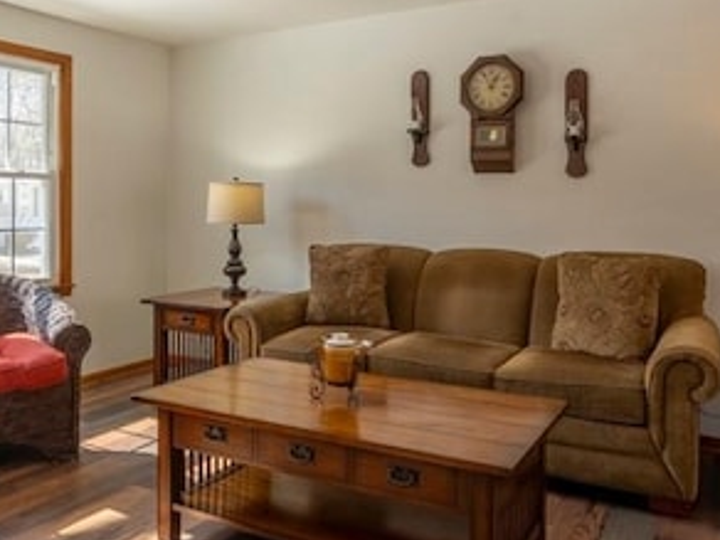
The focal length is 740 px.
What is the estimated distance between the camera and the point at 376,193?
4.52 m

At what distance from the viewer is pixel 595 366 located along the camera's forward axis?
3231 mm

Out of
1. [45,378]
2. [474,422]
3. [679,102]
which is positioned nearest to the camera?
[474,422]

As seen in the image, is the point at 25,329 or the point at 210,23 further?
the point at 210,23

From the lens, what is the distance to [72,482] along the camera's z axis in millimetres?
3082

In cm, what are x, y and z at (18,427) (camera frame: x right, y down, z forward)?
(-150, 69, 315)

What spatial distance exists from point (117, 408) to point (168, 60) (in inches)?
98.6

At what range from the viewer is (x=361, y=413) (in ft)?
8.08

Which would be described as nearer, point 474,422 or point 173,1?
point 474,422

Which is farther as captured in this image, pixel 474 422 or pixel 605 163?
pixel 605 163

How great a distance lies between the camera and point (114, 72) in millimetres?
4667

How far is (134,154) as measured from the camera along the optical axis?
4894mm

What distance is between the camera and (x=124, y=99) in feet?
15.6

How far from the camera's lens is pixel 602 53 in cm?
391

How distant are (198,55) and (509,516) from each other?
3.85 m

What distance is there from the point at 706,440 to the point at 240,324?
91.1 inches

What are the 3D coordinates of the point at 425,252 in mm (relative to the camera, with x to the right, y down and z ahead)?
(350, -108, 4254)

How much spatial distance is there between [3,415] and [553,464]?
2.31 metres

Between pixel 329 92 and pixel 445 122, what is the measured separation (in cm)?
80

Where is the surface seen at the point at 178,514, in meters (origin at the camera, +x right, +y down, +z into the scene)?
(-0.64, 0.84, 2.60)

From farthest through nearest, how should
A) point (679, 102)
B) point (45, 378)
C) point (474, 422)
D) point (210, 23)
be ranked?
1. point (210, 23)
2. point (679, 102)
3. point (45, 378)
4. point (474, 422)

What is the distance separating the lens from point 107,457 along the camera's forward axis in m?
3.39

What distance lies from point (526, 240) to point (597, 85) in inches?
35.1
